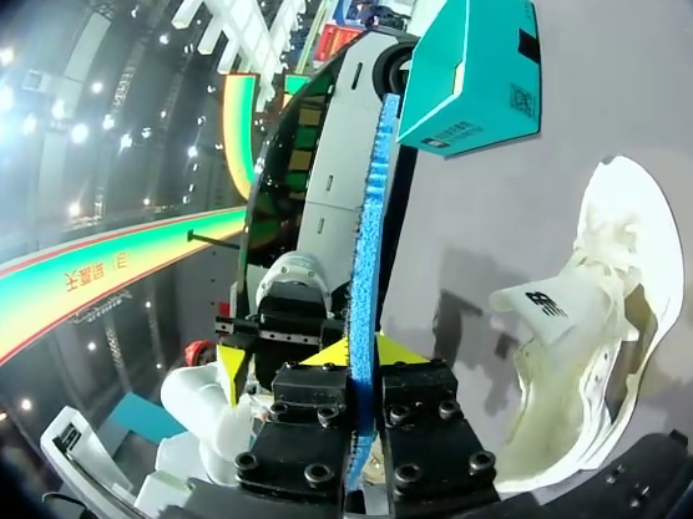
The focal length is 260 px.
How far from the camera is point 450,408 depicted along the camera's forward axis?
67 millimetres

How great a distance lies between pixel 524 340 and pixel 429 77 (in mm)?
664

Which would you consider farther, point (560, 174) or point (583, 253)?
point (560, 174)

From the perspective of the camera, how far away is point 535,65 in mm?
239

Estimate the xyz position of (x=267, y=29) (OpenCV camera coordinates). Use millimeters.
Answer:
(-2151, -5706, 4529)

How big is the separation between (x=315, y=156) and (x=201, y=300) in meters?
4.589

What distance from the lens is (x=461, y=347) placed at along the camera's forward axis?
0.422 metres

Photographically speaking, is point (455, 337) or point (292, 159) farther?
point (292, 159)

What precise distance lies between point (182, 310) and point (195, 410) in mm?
6076

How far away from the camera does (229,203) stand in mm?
5070

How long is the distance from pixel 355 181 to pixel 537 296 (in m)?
2.522

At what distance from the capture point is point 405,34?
214.8cm

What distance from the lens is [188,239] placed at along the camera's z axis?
5052mm

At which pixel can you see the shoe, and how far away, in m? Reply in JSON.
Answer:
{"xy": [583, 327], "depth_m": 0.089}

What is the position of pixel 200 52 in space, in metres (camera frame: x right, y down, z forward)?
(-3.587, -4.713, 4.040)

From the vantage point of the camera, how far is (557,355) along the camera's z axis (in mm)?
87

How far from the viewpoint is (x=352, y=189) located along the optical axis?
2522mm

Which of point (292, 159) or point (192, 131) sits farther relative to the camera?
point (192, 131)
